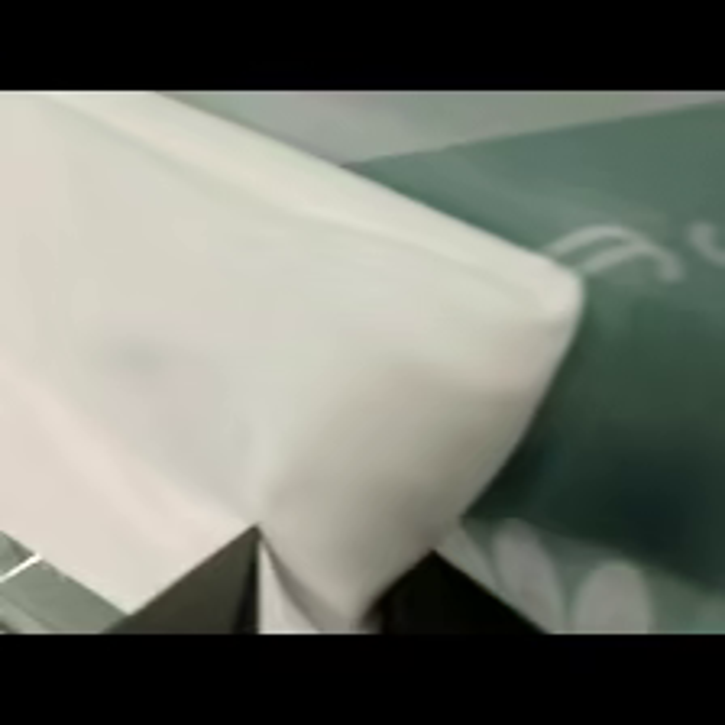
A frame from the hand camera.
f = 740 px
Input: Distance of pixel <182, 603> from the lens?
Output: about 0.142 m
